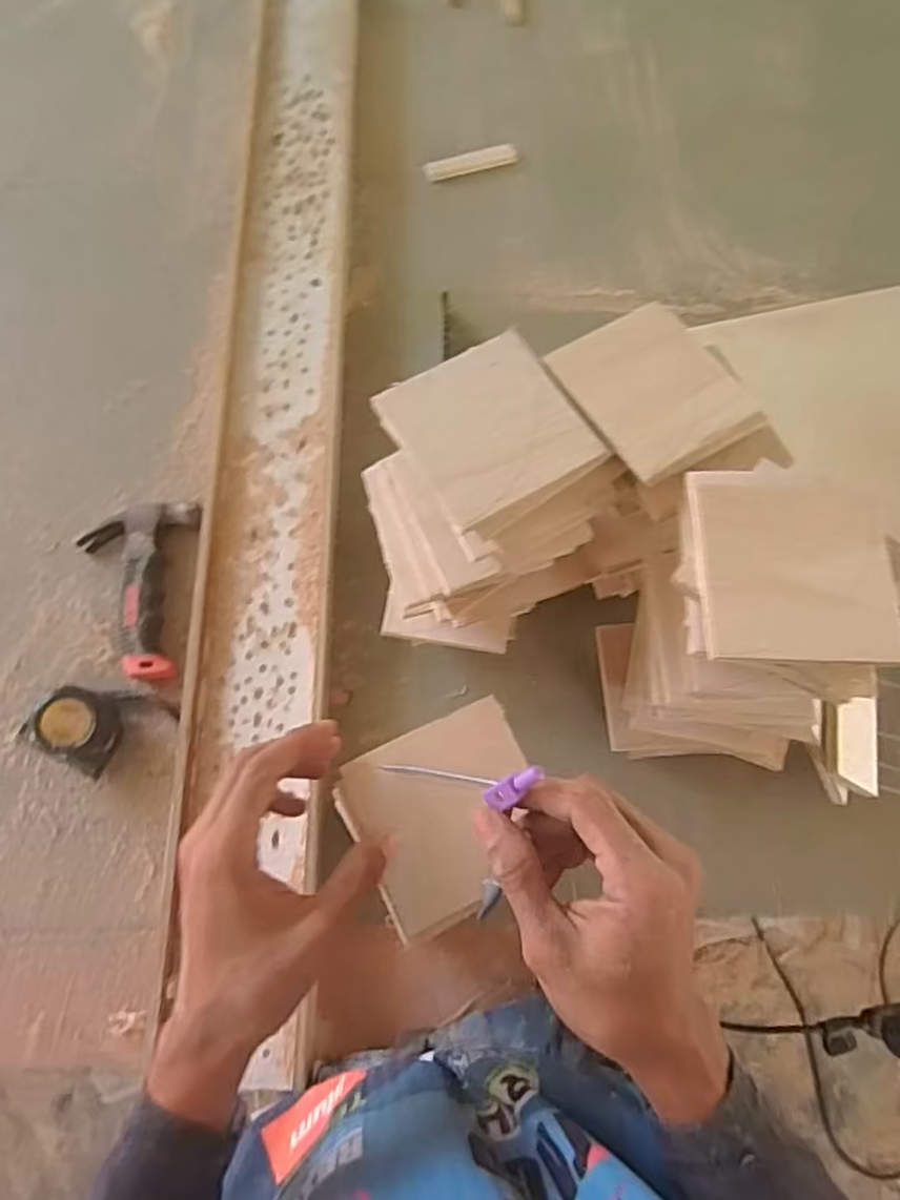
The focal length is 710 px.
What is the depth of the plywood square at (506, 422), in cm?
42.0
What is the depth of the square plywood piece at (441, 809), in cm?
41.1
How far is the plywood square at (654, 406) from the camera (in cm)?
43.9
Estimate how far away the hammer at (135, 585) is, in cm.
61.3
